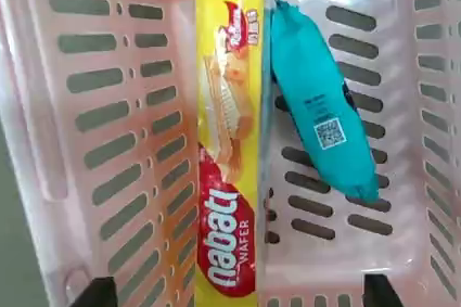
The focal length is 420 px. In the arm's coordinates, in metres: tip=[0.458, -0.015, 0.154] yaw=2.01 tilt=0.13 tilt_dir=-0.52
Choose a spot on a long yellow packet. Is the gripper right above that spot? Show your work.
Long yellow packet: pixel (228, 216)
Spot straight below the gripper: (265, 208)
Offset right in the picture ≈ -0.017 m
Offset up in the picture ≈ 0.001 m
Picture right, in the arm's axes = (cos(yaw), sin(yaw)) = (cos(2.01), sin(2.01)) = (-0.425, 0.905)
Picture up, in the arm's axes = (-sin(yaw), cos(yaw)) = (-0.905, -0.425)
Move = offset right · picture right + offset up · picture up = -0.017 · (-0.425, 0.905) + 0.001 · (-0.905, -0.425) = (0.006, -0.016) m
Goal = tip + move = (0.458, -0.015) + (0.006, -0.016) = (0.464, -0.031) m
Distance to move = √(0.006² + (-0.016)²) = 0.017 m
Lined up (within 0.02 m)? 0.017 < 0.02, so yes
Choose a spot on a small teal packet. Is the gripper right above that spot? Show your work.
Small teal packet: pixel (317, 116)
Spot straight below the gripper: (265, 208)
Offset right in the picture ≈ 0.027 m
Offset up in the picture ≈ 0.045 m
Picture right, in the arm's axes = (cos(yaw), sin(yaw)) = (cos(2.01), sin(2.01)) = (-0.425, 0.905)
Picture up, in the arm's axes = (-sin(yaw), cos(yaw)) = (-0.905, -0.425)
Move = offset right · picture right + offset up · picture up = 0.027 · (-0.425, 0.905) + 0.045 · (-0.905, -0.425) = (-0.052, 0.005) m
Goal = tip + move = (0.458, -0.015) + (-0.052, 0.005) = (0.406, -0.010) m
Distance to move = √((-0.052)² + 0.005²) = 0.052 m
Lined up (within 0.02 m)? 0.052 ≥ 0.02, so no
